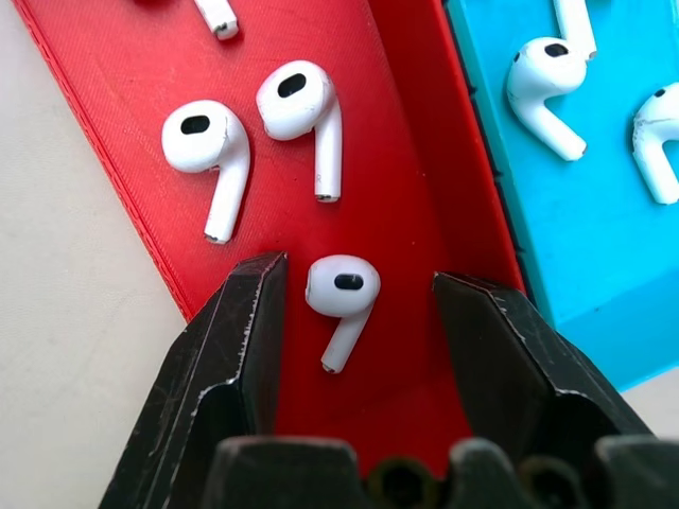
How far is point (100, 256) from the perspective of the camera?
101mm

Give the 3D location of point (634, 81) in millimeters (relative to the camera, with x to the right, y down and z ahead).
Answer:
(80, -46, 110)

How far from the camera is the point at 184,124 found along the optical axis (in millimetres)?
86

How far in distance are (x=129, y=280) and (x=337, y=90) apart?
0.068m

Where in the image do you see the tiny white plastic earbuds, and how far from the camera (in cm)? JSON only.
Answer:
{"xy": [342, 301], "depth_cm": 9.9}

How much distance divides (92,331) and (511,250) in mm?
99

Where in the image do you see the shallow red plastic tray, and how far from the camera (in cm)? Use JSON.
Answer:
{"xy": [118, 137], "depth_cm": 9.4}

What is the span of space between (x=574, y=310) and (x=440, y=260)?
4.5 centimetres

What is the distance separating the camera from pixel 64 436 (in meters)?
0.108

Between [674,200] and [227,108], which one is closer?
[227,108]

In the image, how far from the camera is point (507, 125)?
0.350 ft

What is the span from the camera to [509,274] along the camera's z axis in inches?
3.13

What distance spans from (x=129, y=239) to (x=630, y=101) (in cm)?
13.4

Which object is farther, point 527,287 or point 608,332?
point 608,332

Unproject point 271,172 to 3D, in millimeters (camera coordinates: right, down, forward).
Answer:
(-15, -19, 99)

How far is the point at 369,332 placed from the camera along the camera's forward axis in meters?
0.110

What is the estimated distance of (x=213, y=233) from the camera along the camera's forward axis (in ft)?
0.310

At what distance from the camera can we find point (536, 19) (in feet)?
0.335

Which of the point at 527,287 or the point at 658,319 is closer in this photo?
the point at 527,287
